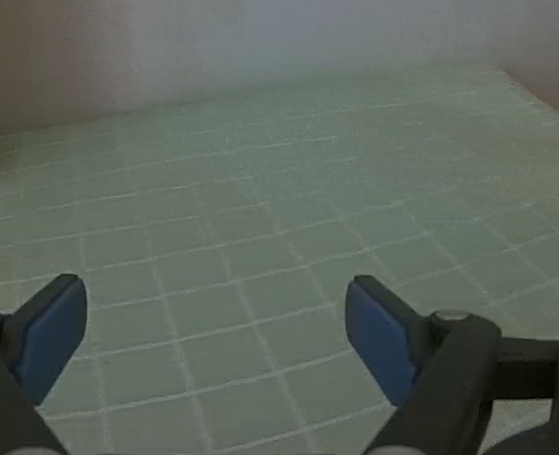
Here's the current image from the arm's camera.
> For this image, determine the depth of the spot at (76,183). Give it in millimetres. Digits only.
404
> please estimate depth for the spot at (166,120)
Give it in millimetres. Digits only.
488
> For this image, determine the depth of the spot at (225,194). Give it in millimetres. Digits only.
390
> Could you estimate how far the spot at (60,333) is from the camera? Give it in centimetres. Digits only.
11.0
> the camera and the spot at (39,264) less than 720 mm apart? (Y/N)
Y
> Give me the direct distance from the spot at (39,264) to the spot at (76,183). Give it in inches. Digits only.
3.6
